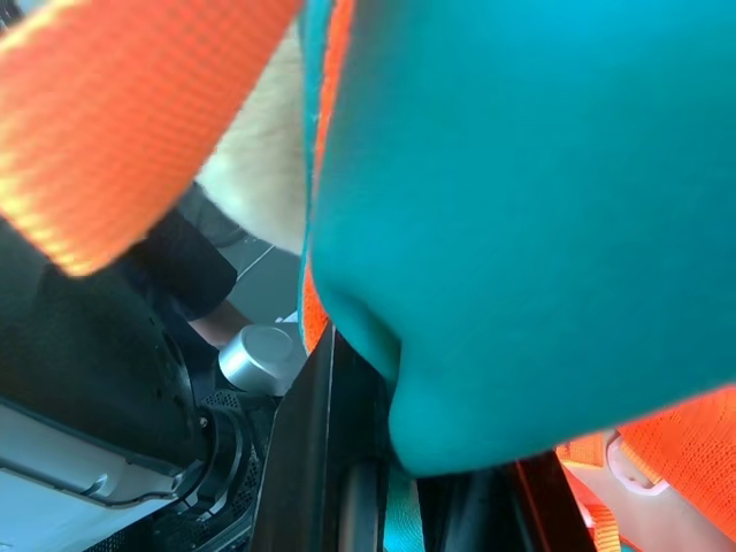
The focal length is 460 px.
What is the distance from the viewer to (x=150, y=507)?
0.823 ft

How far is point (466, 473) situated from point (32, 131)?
0.076 m

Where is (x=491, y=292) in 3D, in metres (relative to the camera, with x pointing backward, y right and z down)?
(-0.054, 0.015, 0.002)

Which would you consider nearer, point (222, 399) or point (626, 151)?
point (626, 151)

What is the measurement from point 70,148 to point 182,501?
303 millimetres

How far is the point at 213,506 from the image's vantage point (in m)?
0.310

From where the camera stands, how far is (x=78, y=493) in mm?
206

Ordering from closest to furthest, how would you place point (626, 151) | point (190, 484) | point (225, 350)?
1. point (626, 151)
2. point (190, 484)
3. point (225, 350)

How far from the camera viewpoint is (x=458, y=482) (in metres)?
0.061

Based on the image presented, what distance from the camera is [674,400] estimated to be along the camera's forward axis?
5.4cm

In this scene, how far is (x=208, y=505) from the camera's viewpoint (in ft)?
1.012

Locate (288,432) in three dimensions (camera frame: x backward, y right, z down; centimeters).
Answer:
(-6.2, -1.0, 2.2)

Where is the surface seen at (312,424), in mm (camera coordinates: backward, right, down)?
(-60, -7, 20)

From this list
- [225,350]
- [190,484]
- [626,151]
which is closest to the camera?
[626,151]

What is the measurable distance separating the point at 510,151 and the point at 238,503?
0.333m

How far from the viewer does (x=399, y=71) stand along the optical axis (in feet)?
0.190

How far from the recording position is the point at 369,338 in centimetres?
6.4

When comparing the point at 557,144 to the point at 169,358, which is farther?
the point at 169,358

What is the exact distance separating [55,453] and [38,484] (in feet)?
0.045

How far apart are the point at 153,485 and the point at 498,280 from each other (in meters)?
0.257

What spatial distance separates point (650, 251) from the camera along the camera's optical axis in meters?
0.047

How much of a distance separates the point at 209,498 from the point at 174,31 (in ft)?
1.045

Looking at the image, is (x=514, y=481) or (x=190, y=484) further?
(x=190, y=484)
